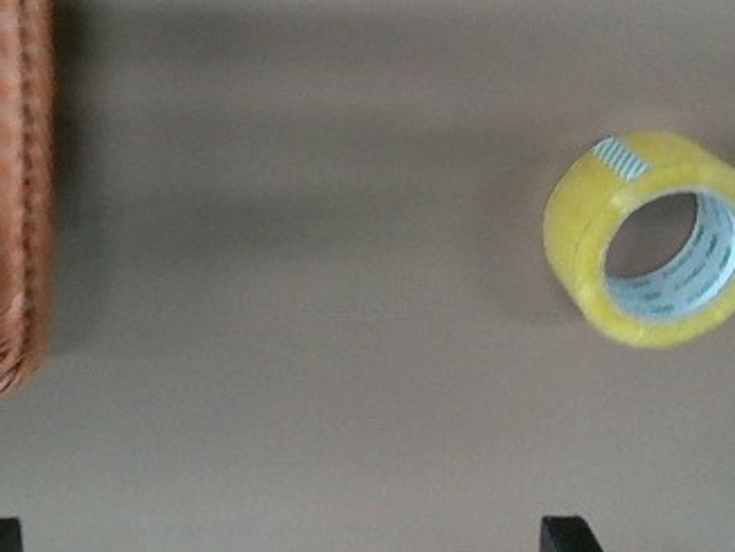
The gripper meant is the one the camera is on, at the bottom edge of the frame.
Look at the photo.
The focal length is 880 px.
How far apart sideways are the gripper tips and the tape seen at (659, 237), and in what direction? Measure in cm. right: 19.5 centimeters
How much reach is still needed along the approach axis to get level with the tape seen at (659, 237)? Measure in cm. about 34.3 centimeters
